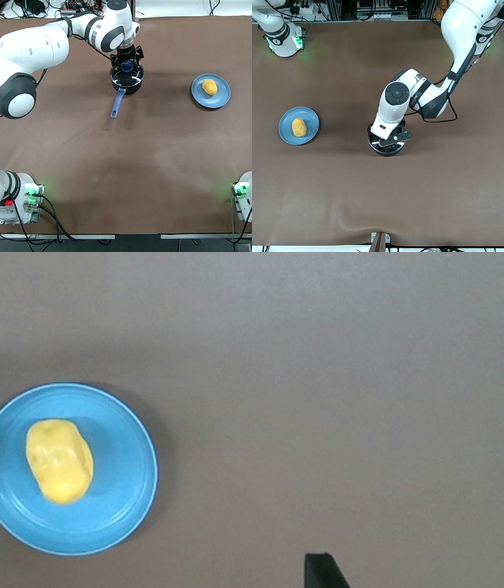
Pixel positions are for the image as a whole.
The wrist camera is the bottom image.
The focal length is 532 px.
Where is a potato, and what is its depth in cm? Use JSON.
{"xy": [60, 461], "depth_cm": 54.7}
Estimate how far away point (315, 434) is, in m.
0.594
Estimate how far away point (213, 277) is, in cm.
57.2
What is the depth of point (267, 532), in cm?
61.2
